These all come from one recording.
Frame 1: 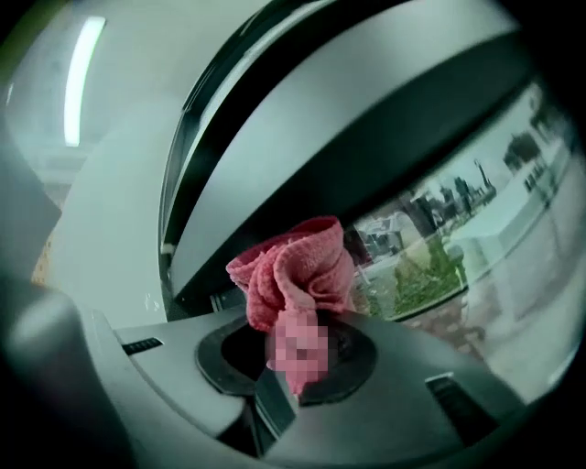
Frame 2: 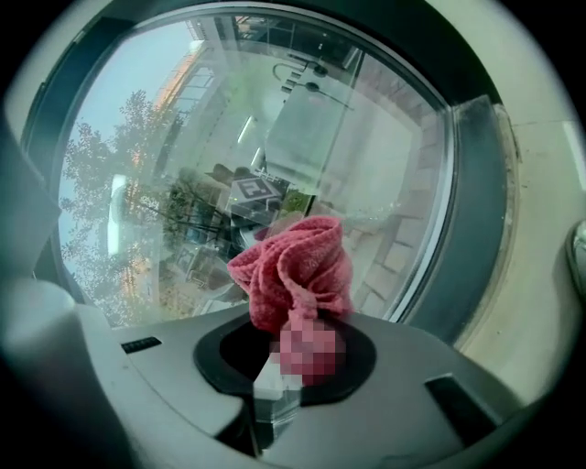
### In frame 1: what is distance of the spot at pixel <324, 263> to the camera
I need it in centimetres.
8.2

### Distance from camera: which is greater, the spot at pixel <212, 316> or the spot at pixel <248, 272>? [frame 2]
spot at pixel <248, 272>

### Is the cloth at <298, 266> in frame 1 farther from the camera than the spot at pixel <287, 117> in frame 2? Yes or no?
No

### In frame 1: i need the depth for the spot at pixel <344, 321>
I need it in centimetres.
6.4

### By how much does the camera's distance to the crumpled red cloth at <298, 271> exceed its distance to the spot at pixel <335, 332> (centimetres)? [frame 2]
2.2

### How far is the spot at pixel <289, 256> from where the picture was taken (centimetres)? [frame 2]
8.3

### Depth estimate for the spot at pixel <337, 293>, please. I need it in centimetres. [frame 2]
8.5

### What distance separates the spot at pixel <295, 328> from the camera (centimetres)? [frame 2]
7.0

